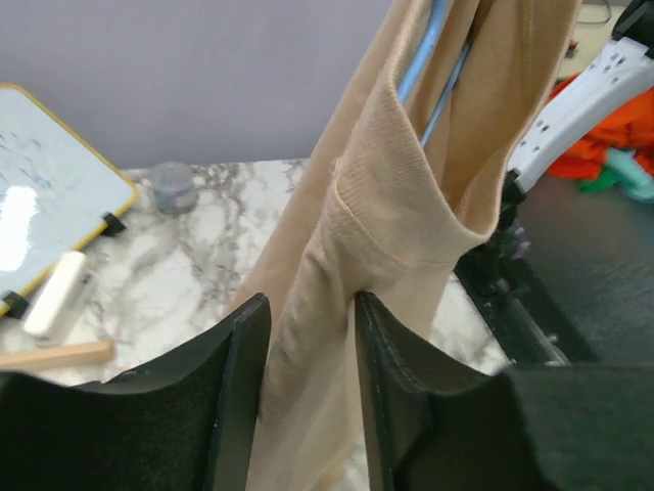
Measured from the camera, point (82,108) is 0.596 m away.
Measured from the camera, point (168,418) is 0.055 m away.
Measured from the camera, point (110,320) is 0.463 m away.
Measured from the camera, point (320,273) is 0.127 m away.
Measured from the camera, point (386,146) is 0.112 m away.
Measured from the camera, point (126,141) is 0.654 m away.
